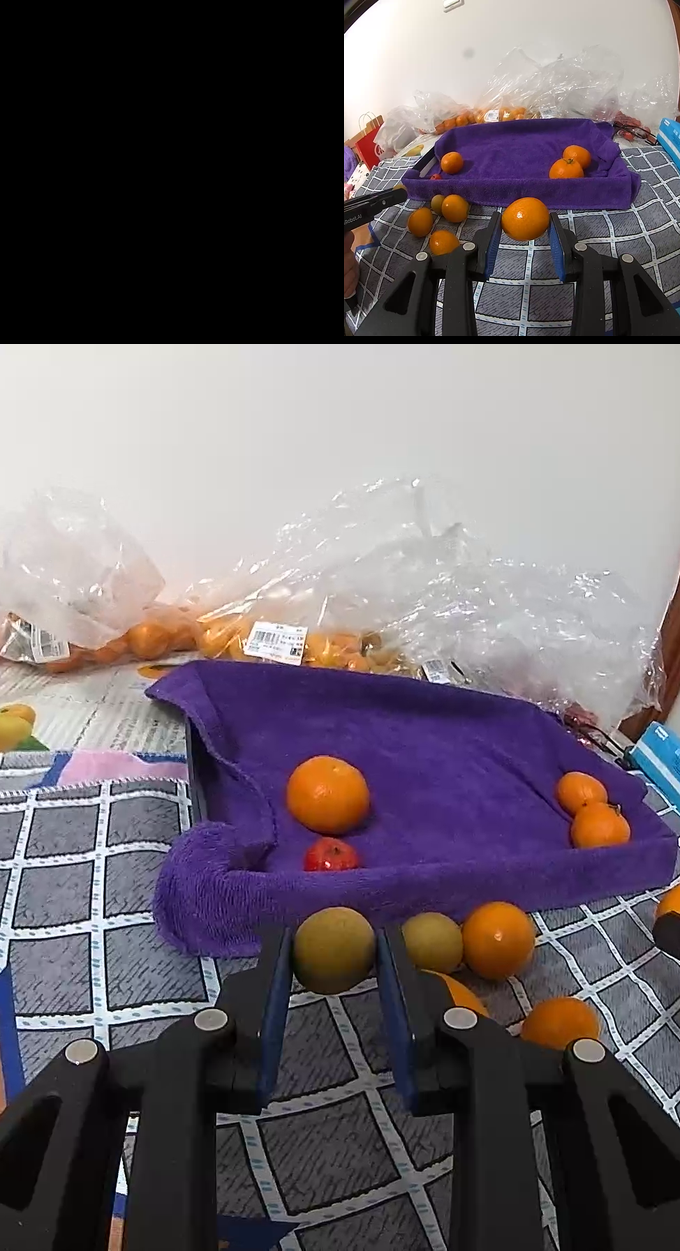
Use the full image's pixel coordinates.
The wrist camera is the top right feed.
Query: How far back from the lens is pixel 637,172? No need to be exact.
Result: The camera sees pixel 637,172 at a depth of 0.20 metres.
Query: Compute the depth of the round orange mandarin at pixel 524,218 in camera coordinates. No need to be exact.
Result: Looking through the camera, the round orange mandarin at pixel 524,218 is about 0.10 metres away.
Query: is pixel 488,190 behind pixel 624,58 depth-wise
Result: nope
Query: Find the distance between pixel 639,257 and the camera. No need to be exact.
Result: From where the picture was taken, pixel 639,257 is about 0.10 metres away.
